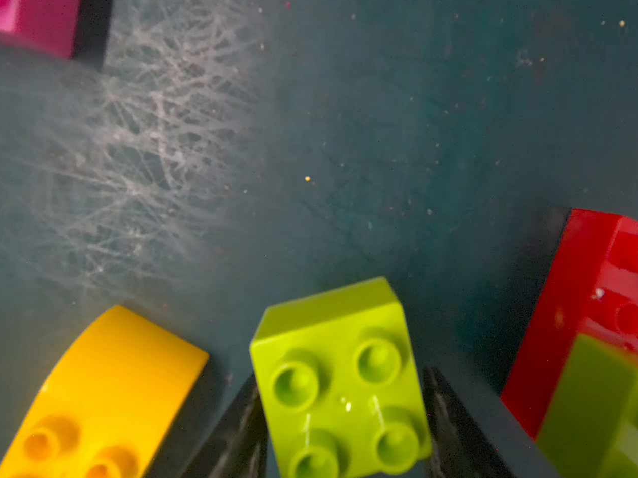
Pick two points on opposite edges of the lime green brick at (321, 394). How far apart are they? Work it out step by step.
True span ≈ 3.3 cm
Edge pixels: (265, 409), (416, 370)
Span in pixels = √((416 − 265)² + (409 − 370)²) = 156 px
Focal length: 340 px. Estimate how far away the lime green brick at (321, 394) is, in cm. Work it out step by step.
Distance = focal length × true span / span in pixels = 340 × 3.3 / 156 = 7.2 cm
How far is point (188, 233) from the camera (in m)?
0.10
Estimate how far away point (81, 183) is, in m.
0.10
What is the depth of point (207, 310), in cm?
10.6
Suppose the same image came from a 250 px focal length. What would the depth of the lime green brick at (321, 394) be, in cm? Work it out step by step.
Distance = focal length × true span / span in pixels = 250 × 3.3 / 156 = 5.3 cm
